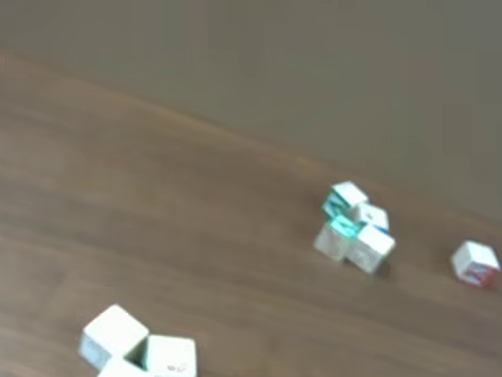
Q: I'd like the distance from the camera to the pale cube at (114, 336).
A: 33.7 cm.
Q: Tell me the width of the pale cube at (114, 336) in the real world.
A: 3.9 cm.
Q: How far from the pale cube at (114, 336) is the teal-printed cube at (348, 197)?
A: 29.2 cm.
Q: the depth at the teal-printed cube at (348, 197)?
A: 53.3 cm.
